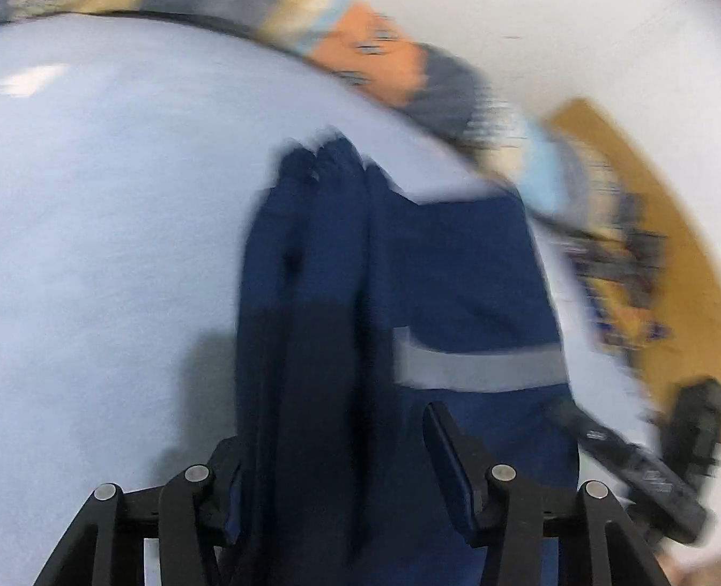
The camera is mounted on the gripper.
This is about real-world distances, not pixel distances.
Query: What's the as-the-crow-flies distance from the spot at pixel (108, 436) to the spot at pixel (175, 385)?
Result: Approx. 1.6 inches
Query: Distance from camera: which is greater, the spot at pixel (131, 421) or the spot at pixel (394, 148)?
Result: The spot at pixel (394, 148)
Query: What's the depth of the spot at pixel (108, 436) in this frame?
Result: Approx. 3.8 inches
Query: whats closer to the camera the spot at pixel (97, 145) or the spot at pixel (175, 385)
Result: The spot at pixel (175, 385)
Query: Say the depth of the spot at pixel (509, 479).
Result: Approx. 2.6 inches
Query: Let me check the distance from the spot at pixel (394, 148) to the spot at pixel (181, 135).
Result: Approx. 10.9 inches
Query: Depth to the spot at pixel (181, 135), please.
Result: Approx. 8.3 inches
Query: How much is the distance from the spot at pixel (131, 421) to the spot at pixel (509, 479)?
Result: Approx. 5.5 inches
